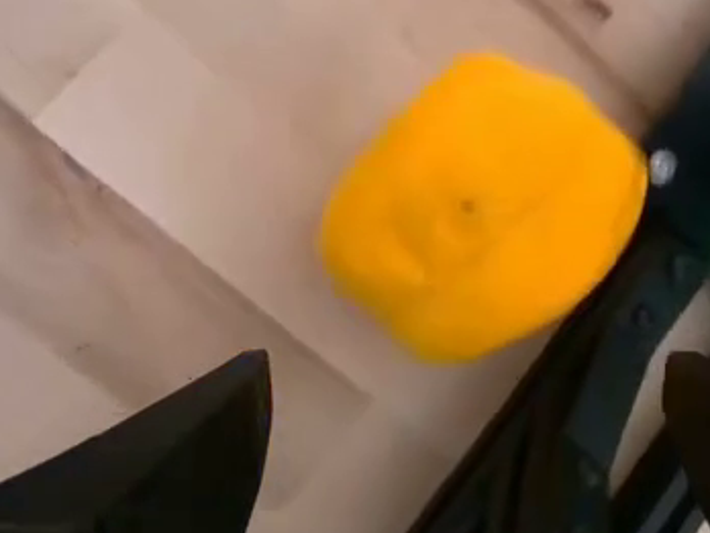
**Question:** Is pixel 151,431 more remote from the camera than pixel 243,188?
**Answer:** No.

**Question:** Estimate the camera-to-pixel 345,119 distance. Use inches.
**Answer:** 8.2

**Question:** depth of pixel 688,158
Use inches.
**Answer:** 7.9

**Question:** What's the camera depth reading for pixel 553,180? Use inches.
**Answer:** 5.8

